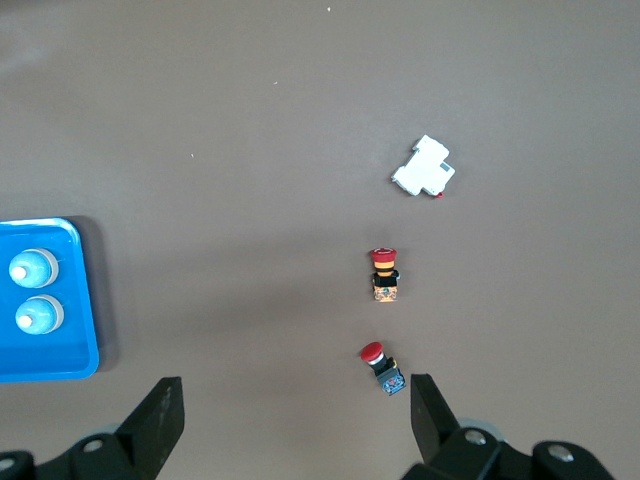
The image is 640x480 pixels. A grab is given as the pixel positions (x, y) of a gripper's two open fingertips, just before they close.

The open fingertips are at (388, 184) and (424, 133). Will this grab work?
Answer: Yes

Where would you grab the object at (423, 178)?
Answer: [[403, 152], [446, 190]]

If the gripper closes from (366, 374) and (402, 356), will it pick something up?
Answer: Yes

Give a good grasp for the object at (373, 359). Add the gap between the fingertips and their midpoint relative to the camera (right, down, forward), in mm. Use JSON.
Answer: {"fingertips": [[368, 374], [398, 354]], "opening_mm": 58, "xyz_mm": [98, 196, 614]}

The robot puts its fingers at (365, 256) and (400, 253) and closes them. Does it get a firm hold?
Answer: Yes

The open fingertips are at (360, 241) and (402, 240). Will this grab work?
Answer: No

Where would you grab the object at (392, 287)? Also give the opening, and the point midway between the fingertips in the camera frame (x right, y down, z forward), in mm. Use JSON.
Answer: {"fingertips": [[366, 275], [403, 272]], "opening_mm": 57, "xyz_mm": [96, 49, 594]}

